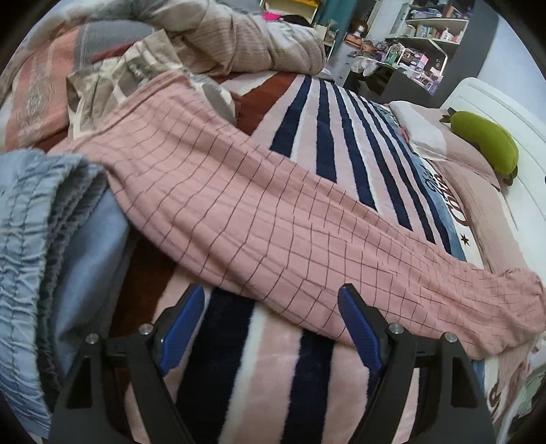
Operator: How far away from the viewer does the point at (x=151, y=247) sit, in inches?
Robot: 5.7 inches
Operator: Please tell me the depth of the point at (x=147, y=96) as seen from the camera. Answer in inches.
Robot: 6.5 inches
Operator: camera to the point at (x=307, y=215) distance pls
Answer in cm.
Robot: 18.8 centimetres
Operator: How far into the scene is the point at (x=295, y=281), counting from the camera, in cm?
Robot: 14.1 centimetres
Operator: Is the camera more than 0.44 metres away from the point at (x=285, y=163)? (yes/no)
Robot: no
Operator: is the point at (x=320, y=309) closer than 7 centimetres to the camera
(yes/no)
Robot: no
